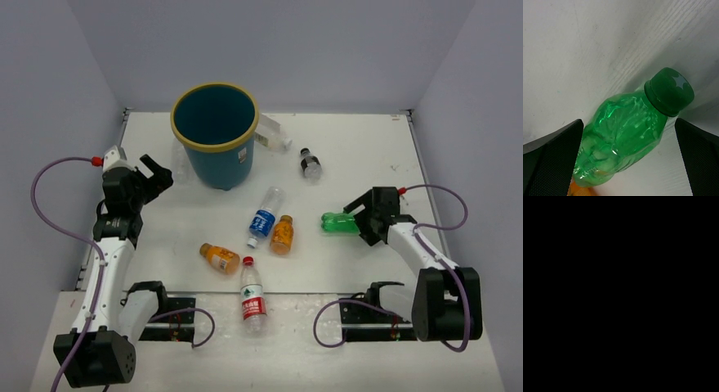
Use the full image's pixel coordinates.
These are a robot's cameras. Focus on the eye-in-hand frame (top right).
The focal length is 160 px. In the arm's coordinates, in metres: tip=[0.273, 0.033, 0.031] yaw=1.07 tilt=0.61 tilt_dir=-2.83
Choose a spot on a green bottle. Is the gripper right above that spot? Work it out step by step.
Green bottle: pixel (623, 135)
Spot straight below the gripper: (629, 120)
Gap right in the picture: about 0.007 m, ignoring height (the point only appears left of the landing spot because of the viewpoint)
Gap up in the picture: about 0.003 m
Picture right, in the arm's axes = (cos(yaw), sin(yaw)) = (cos(1.07), sin(1.07)) = (0.480, 0.877)
Picture up, in the arm's axes = (-sin(yaw), cos(yaw)) = (-0.877, 0.480)
Move = gap right * picture right + gap up * picture up = 0.007 * (0.480, 0.877) + 0.003 * (-0.877, 0.480) = (0.001, 0.008) m
Target = tip + move = (0.273, 0.033) + (0.001, 0.008) = (0.274, 0.041) m
Distance to move = sqrt(0.001^2 + 0.008^2) = 0.008 m
Lined up (within 0.02 m)? 0.008 < 0.02, so yes
